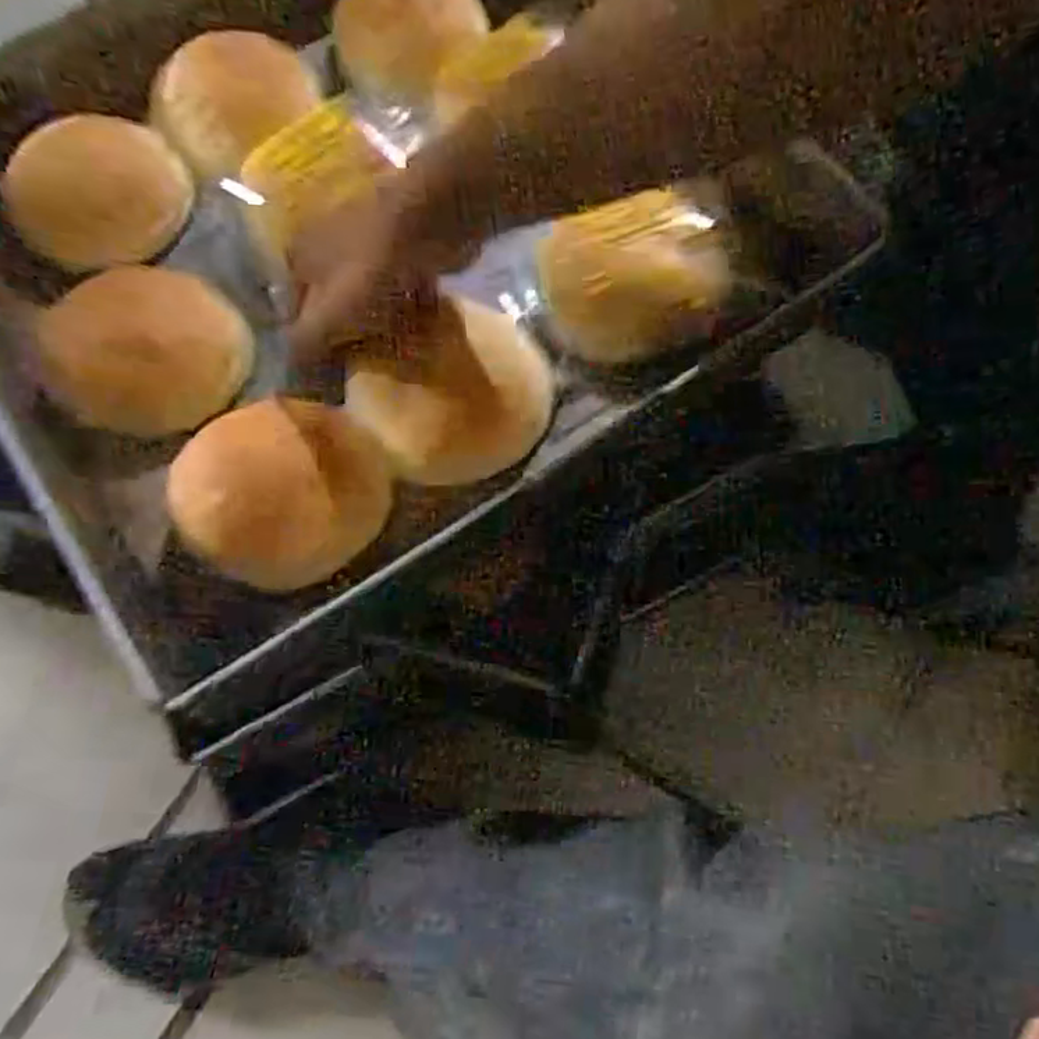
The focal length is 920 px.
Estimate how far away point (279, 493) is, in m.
0.426
